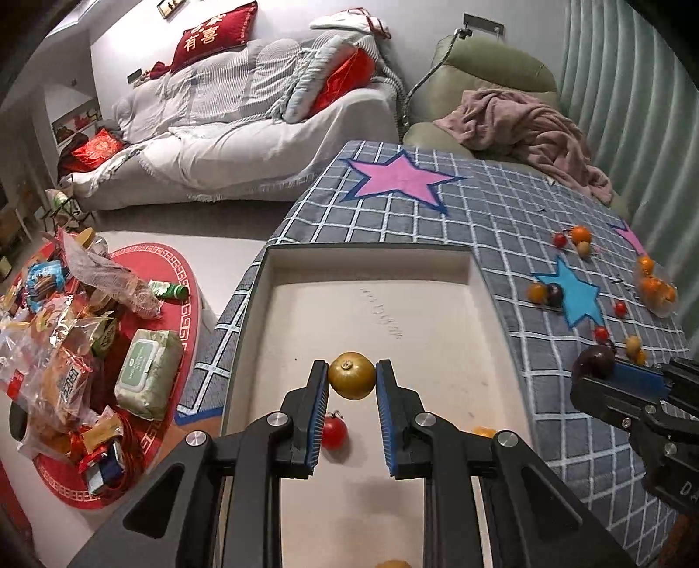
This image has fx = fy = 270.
Grasp planning: width of the yellow fruit at (350, 373)? Roughly is fine. Answer in a sentence.
Answer: A grasp on the yellow fruit at (350, 373) requires a jaw opening of about 0.02 m.
I need to know which is nearer the camera, the orange fruit at (579, 233) or the tray at (416, 306). Answer in a sentence.
Answer: Out of the orange fruit at (579, 233) and the tray at (416, 306), closest to the camera is the tray.
What is the distance between the camera and the dark fruit at (554, 290)? Roughly is fine. Answer in a sentence.
Answer: The dark fruit at (554, 290) appears at a camera distance of 0.24 m.
